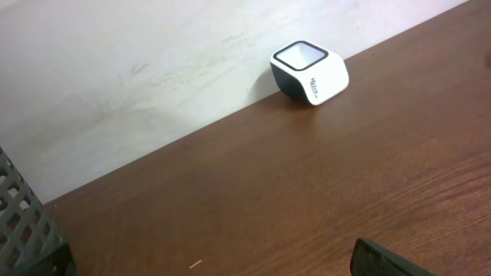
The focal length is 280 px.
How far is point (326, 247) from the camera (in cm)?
26.8
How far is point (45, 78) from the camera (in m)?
0.514
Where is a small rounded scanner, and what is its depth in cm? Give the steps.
Location: (309, 68)
Edges: (279, 87), (339, 57)
Span in the image = sqrt((339 - 279)^2 + (87 - 57)^2) = 67 px
Real span: about 11.7 cm
Depth = focal length * real span / span in the image = 280 * 11.7 / 67 = 48.9 cm
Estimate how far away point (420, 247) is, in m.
0.233
